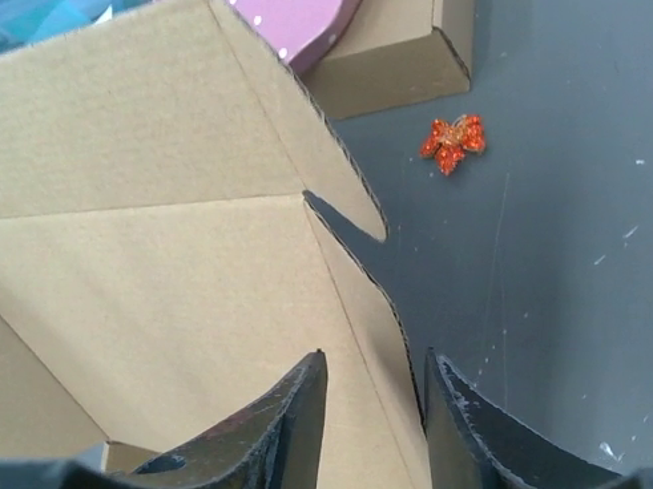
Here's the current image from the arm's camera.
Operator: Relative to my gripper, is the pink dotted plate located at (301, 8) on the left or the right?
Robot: left
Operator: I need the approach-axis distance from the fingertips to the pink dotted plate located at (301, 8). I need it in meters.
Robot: 0.285 meters
